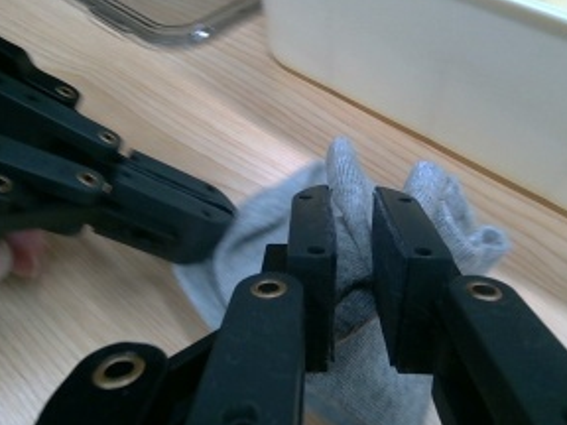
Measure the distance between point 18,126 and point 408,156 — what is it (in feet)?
0.494

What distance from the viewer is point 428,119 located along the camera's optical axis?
0.186 metres

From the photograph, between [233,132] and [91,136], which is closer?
[91,136]

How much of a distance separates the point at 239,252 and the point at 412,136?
4.17 inches

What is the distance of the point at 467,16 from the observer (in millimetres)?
143

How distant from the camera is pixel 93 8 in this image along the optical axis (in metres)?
0.275

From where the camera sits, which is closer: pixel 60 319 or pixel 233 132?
pixel 60 319

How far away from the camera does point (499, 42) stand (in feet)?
0.462

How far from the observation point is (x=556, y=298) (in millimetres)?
151

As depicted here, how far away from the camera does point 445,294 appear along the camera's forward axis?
0.068 meters

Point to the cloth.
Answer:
(347, 180)

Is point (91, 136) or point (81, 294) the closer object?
point (91, 136)

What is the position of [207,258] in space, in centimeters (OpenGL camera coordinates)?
(-2.6, -1.6, -15.1)

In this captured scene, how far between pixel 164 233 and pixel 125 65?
0.142 meters

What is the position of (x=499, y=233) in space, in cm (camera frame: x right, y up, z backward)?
(8.4, -0.8, -16.0)

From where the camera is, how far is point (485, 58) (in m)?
0.148

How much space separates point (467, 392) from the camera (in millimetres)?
62

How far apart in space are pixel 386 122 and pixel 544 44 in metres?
0.085
